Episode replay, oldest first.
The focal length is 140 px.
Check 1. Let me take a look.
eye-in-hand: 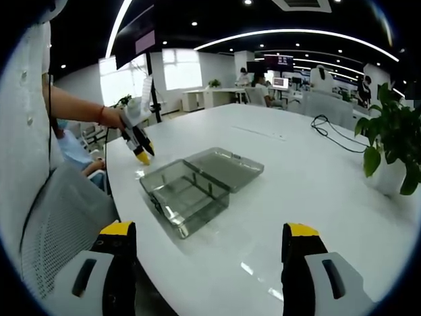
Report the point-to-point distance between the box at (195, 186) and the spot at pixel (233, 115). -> Straight line: 0.667 meters.
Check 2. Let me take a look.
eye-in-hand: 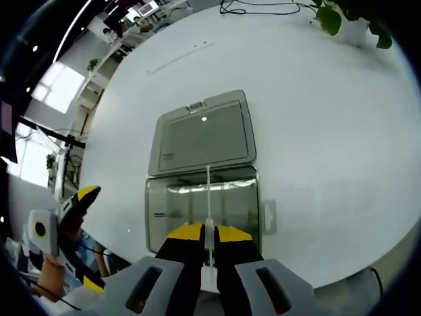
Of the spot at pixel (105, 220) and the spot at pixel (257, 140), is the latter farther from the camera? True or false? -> False
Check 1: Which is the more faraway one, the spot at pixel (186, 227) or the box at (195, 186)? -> The box at (195, 186), it's more distant.
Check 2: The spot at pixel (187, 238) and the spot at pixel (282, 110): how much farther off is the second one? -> By about 0.109 meters.
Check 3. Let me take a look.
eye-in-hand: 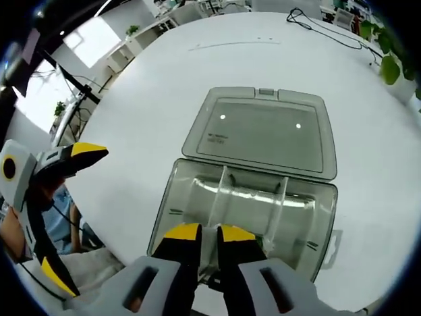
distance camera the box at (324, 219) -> Around 0.110 meters.
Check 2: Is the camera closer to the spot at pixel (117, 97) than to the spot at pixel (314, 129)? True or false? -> False
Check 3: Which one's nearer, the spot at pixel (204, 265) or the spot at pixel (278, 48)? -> The spot at pixel (204, 265).
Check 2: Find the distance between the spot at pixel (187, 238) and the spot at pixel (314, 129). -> My estimate is 0.207 meters.
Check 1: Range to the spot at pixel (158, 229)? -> I'd estimate 0.220 meters.
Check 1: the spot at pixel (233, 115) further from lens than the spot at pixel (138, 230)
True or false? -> True
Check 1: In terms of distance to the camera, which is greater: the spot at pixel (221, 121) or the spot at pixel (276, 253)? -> It would be the spot at pixel (221, 121).
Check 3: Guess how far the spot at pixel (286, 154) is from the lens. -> Estimated at 0.130 meters.
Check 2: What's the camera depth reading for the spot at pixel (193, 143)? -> I'd estimate 0.210 meters.
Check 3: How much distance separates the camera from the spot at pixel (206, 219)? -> I'd estimate 0.154 meters.
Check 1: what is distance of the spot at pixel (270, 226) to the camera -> Depth: 0.206 meters.
